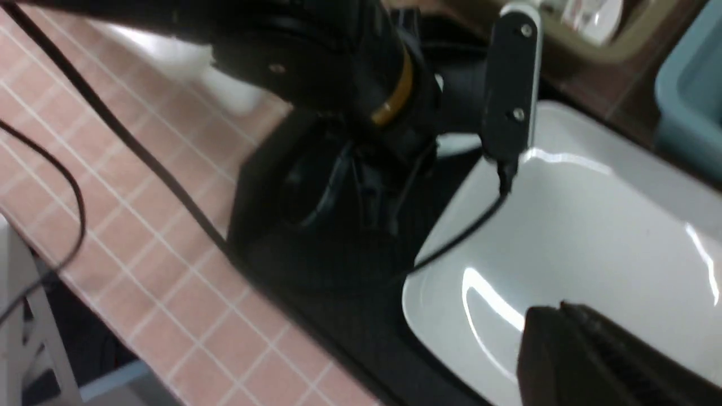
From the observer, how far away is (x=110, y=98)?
0.50 meters

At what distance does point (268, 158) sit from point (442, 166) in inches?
6.09

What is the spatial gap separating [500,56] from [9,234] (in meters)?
0.47

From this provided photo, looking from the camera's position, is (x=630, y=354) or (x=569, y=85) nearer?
(x=630, y=354)

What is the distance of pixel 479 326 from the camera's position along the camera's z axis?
420 millimetres

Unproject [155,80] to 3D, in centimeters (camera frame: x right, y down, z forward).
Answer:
(-21.2, -13.0, 50.4)

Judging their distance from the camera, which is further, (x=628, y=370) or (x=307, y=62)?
(x=307, y=62)

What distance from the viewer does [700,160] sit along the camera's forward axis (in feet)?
1.31

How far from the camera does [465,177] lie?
45.6 cm

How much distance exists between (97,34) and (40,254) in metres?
0.23

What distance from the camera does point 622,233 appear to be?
43.3cm

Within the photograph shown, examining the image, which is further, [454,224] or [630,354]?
[454,224]

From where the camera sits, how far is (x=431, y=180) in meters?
0.46

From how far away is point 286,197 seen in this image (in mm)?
464

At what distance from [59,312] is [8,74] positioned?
0.853ft

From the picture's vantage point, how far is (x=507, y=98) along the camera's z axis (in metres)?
0.28

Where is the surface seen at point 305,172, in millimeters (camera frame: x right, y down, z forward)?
(-61, -37, 468)

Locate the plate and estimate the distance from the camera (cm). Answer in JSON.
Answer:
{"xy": [592, 237], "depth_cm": 43.4}
